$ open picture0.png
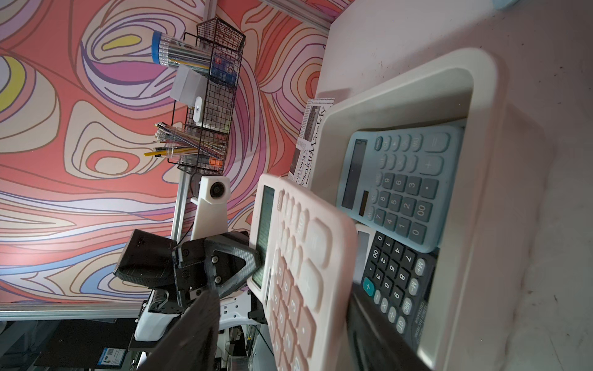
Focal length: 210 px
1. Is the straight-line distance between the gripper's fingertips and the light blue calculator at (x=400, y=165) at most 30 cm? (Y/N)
Y
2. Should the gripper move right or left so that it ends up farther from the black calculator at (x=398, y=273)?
Left
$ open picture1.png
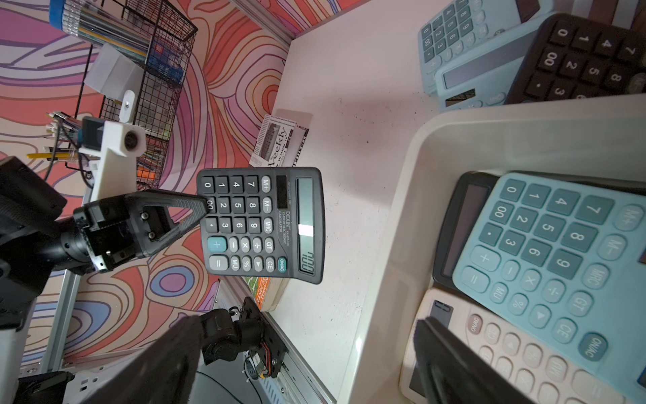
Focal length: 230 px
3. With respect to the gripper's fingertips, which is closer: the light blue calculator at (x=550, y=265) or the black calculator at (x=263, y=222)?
The black calculator
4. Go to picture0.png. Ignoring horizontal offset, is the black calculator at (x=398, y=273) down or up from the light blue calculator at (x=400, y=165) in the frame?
Down
